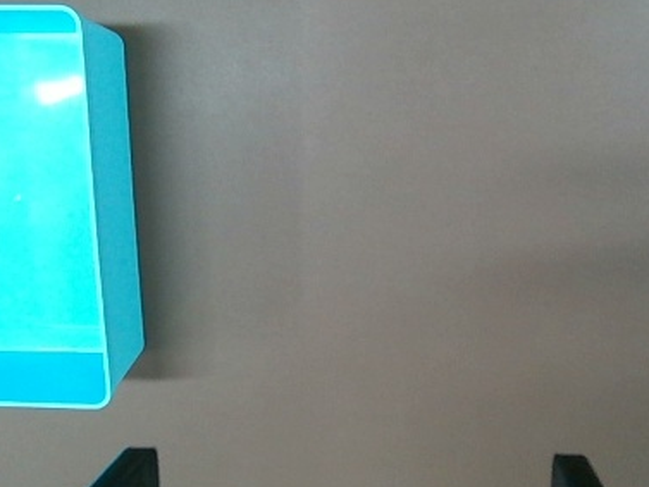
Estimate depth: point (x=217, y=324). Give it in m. The depth is 0.656 m.
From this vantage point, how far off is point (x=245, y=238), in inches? About 25.0 in.
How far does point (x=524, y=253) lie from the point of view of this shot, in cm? Looks like 60.7 cm.
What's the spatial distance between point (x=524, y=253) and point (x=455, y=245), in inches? Close to 2.6 in.
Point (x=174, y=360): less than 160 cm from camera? yes
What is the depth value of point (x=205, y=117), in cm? Around 61.7 cm.
